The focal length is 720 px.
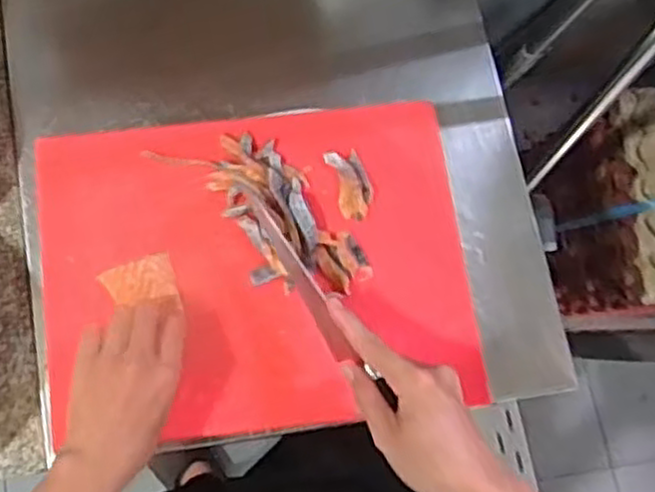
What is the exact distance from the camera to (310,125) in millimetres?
685

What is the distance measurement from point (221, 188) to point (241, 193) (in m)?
0.022

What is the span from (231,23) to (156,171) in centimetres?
21.4

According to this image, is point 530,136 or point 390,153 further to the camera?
point 530,136

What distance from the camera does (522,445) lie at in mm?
1702

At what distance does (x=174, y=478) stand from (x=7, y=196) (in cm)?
95.2

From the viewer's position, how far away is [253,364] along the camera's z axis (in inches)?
25.98

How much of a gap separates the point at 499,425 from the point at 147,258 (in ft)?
4.056

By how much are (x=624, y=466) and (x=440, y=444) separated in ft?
4.367

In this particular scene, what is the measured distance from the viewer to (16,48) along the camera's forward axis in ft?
2.188

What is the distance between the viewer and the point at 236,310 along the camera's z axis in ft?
2.153

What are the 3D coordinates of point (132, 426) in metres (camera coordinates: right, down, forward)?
(-0.148, 0.134, 0.540)

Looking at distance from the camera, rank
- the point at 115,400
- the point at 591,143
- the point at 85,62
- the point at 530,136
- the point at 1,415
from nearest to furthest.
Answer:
1. the point at 115,400
2. the point at 1,415
3. the point at 85,62
4. the point at 591,143
5. the point at 530,136

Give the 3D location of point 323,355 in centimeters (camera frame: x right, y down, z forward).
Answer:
(-0.9, 9.4, 66.8)

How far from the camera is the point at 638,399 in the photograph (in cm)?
173.9

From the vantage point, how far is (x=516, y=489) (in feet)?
1.814

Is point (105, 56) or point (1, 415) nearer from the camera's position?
point (1, 415)

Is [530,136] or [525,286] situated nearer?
[525,286]

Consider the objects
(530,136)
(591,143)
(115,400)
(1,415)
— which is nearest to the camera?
(115,400)

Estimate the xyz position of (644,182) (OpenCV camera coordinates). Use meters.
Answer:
(0.429, -0.097, 1.131)

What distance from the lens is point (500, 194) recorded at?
28.90 inches

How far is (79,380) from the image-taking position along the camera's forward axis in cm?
54.3

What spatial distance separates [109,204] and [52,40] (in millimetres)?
206
